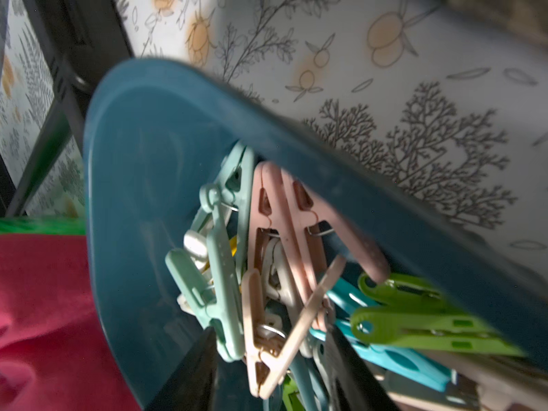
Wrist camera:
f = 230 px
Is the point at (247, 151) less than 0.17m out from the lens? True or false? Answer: True
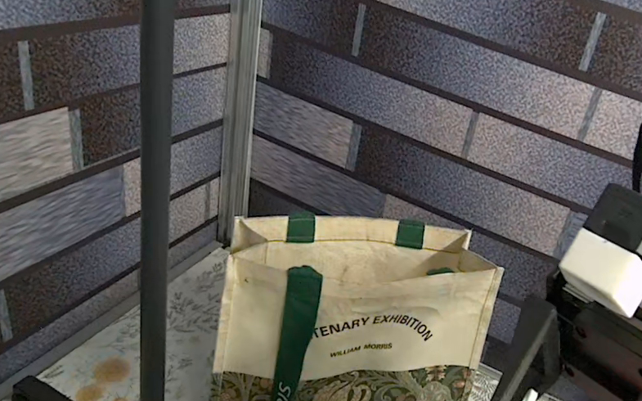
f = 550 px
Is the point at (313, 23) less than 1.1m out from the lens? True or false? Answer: True
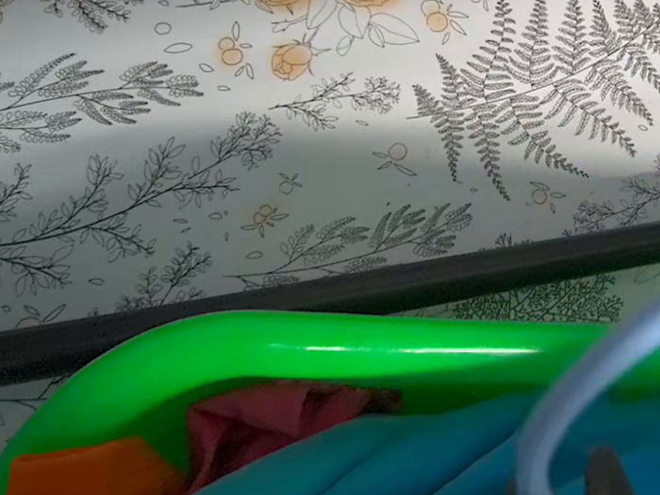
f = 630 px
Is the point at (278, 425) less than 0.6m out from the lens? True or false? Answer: True
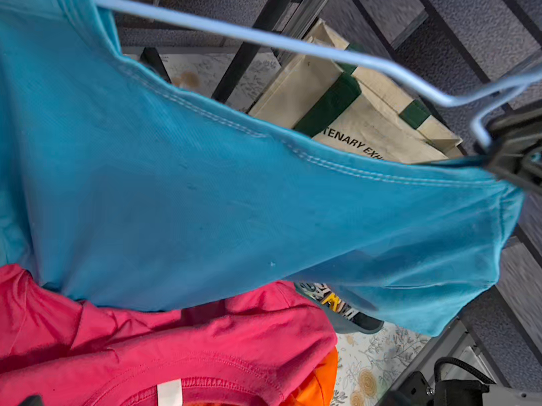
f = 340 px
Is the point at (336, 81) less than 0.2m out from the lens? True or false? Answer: False
